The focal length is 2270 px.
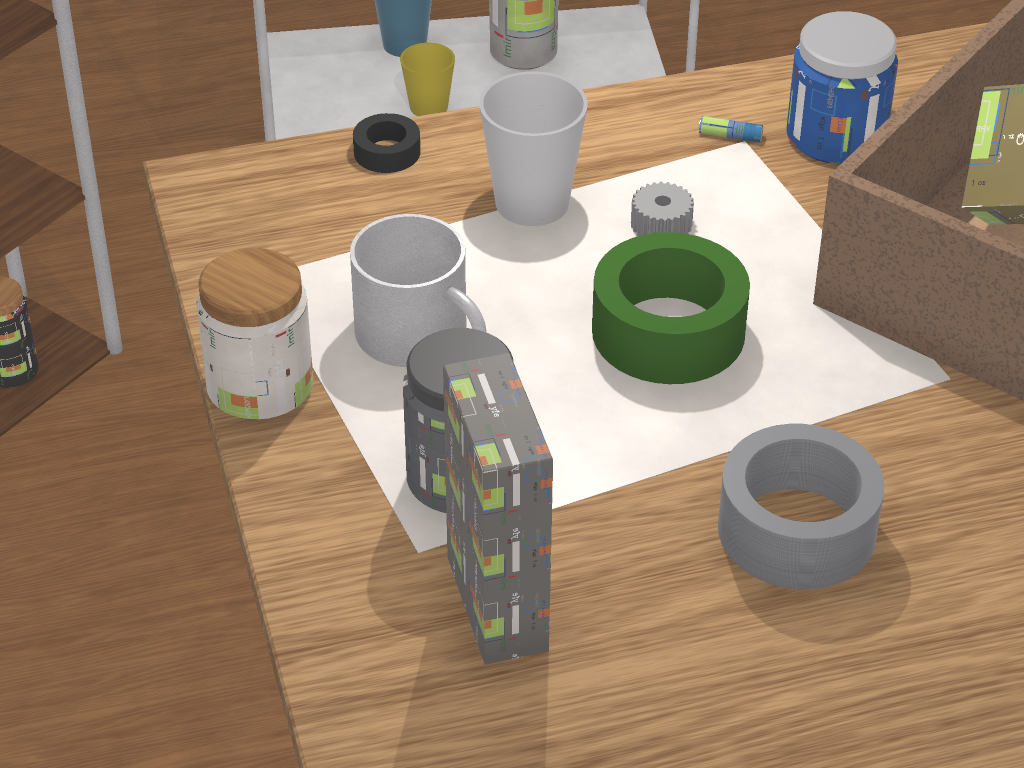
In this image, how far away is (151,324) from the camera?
306.2cm

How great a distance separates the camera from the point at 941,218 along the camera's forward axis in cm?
155.7

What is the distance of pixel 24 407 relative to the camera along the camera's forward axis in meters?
2.935

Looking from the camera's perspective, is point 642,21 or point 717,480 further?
point 642,21

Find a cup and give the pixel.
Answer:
(532,159)

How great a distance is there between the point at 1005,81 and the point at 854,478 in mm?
451

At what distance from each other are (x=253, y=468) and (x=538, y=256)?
0.299 metres

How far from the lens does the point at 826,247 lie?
1633 mm

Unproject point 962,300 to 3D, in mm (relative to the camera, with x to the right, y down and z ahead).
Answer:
(314, -58, 1581)

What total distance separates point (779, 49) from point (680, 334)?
80.33 inches

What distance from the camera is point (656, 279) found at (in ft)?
5.463

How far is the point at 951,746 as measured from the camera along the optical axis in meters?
1.377

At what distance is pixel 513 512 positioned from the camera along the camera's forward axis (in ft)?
4.376

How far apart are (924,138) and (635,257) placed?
24.1 cm

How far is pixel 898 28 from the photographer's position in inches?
140.91

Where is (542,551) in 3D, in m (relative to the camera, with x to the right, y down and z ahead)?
(0.018, 0.101, 1.364)

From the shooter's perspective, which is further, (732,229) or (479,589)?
(732,229)

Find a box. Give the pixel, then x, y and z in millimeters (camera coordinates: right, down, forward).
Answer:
(498, 507), at (-8, 72, 1327)
